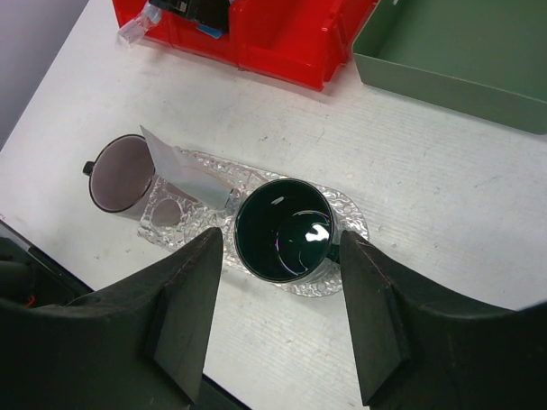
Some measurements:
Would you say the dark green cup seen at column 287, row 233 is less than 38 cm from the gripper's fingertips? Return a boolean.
true
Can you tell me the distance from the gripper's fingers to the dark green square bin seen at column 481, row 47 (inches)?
13.7 in
